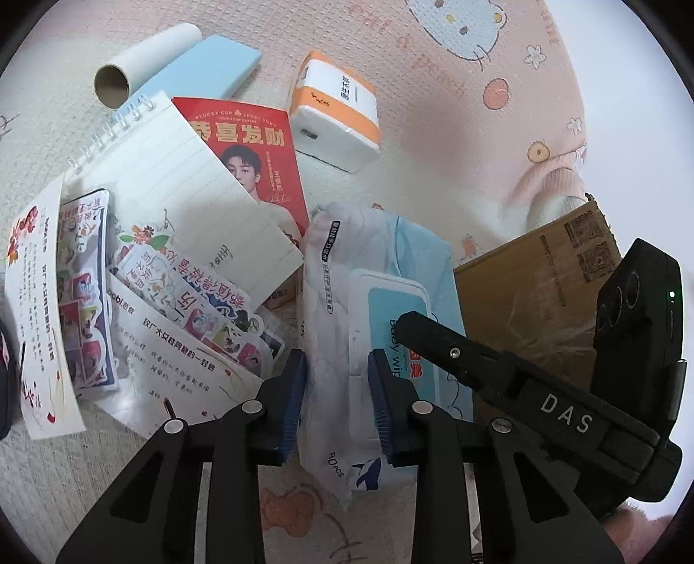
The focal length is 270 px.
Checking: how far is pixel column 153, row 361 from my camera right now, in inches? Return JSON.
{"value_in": 3.5}

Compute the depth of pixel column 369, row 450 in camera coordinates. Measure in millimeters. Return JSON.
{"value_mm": 113}

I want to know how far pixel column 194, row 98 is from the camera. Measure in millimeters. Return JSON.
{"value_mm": 111}

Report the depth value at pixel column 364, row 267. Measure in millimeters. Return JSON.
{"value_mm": 141}

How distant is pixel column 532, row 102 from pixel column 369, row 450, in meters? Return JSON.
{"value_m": 0.590}

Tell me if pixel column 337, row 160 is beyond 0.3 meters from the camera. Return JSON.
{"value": false}

